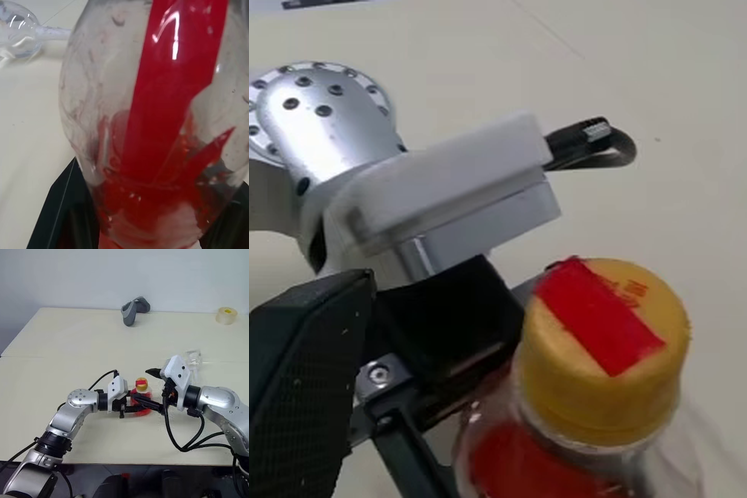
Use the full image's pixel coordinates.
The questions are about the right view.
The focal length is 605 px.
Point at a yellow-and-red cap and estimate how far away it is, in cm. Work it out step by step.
Location: (604, 348)
Edge pixels: (582, 441), (624, 261)
Apparent size = sqrt((624 - 582)**2 + (441 - 261)**2) = 185 px
Real size ~ 3.3 cm
Distance = focal length * real size / apparent size = 605 * 3.3 / 185 = 10.8 cm
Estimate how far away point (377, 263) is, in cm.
13.7
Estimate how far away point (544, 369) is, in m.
0.101
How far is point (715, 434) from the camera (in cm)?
26.7
